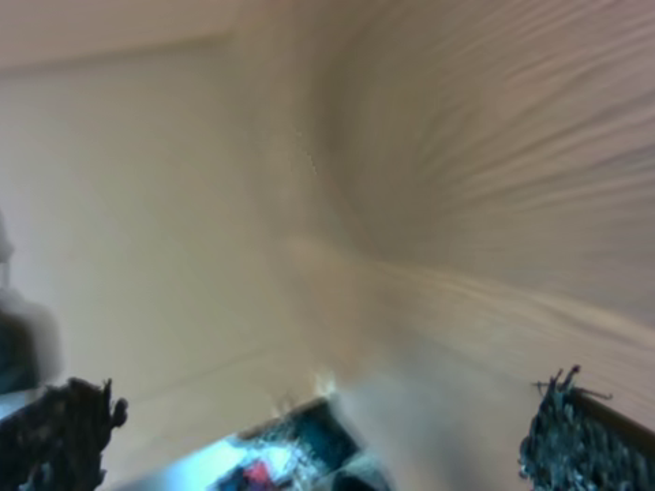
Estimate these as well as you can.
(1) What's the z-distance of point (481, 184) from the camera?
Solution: approx. 26.2 cm
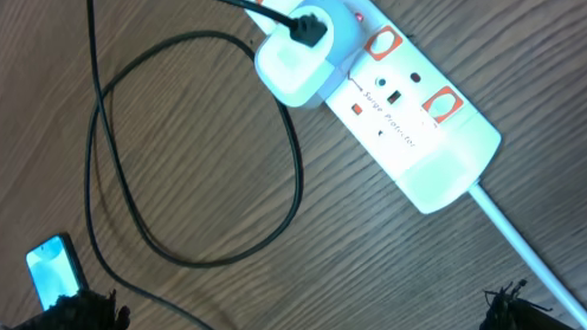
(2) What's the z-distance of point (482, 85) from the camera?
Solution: approx. 24.0 cm
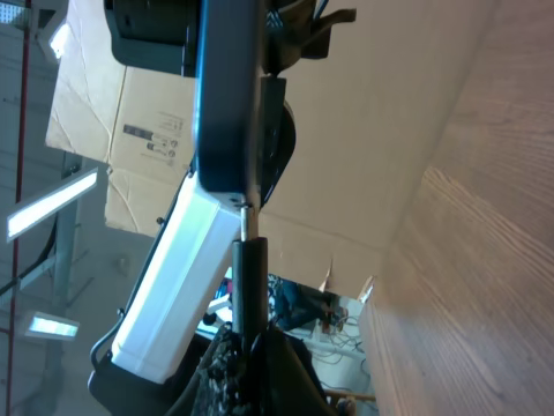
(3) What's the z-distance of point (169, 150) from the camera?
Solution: approx. 82.3 cm
